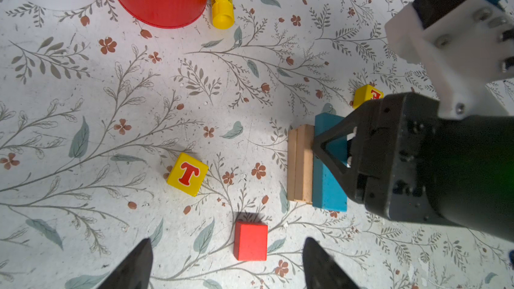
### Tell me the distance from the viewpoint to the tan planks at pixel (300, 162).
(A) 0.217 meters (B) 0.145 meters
A

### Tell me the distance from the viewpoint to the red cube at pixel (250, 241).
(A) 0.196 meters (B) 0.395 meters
A

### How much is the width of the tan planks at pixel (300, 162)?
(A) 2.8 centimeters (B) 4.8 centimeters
A

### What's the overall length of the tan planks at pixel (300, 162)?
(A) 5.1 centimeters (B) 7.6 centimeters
B

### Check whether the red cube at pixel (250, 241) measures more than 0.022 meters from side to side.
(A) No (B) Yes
B

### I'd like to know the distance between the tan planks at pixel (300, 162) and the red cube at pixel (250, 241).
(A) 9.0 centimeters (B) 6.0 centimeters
A

